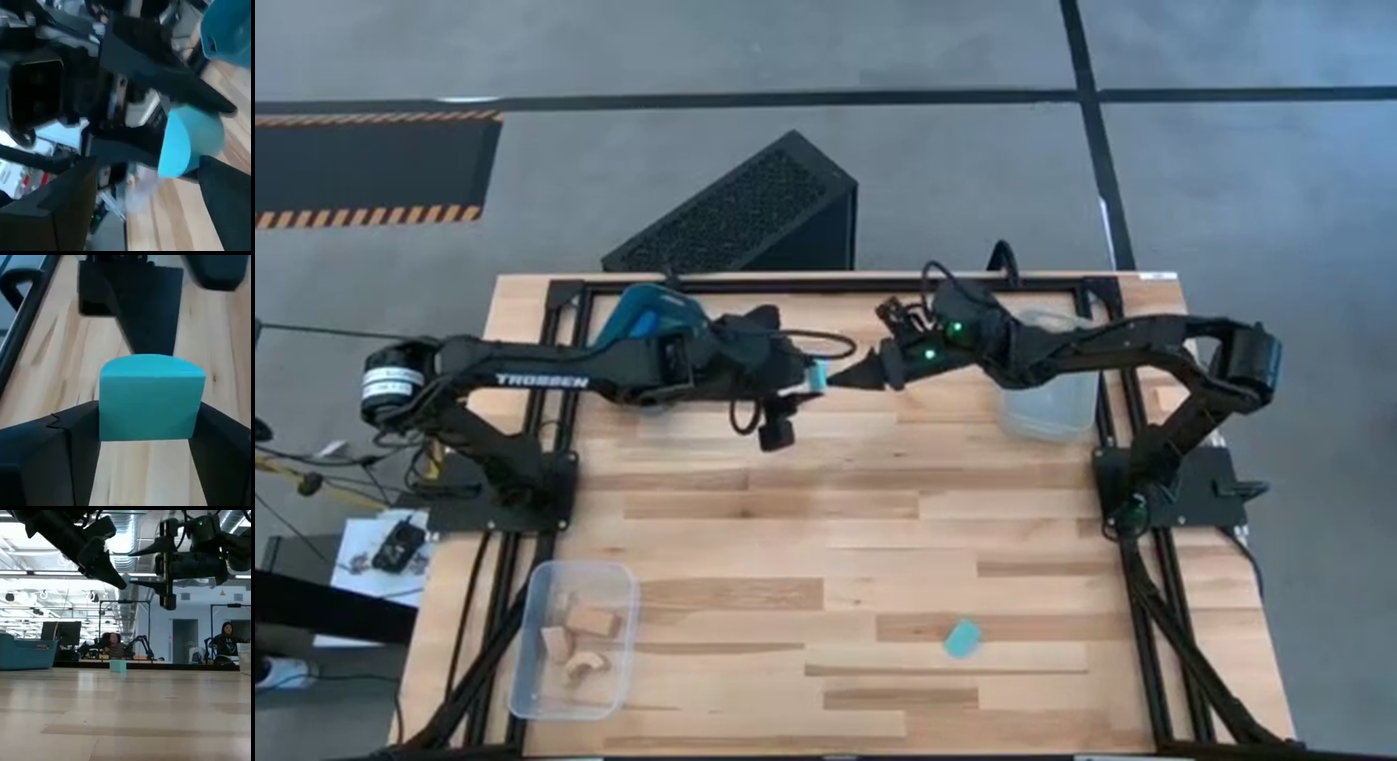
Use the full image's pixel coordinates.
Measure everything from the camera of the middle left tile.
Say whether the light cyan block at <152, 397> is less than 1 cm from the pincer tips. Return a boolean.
false
